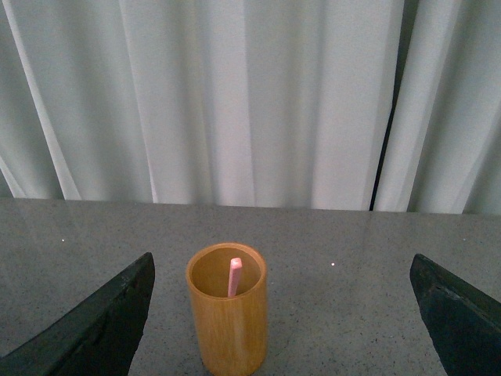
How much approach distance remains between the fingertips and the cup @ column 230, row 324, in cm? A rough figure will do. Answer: 12 cm.
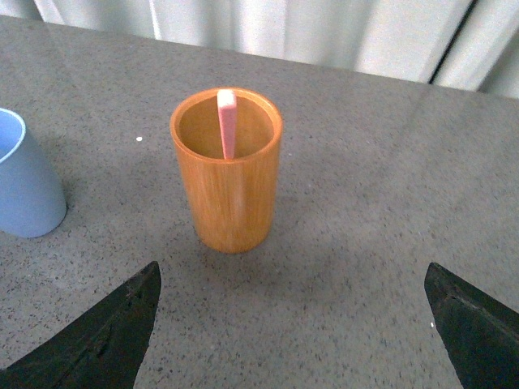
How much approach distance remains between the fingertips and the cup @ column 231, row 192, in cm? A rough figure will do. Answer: 12 cm.
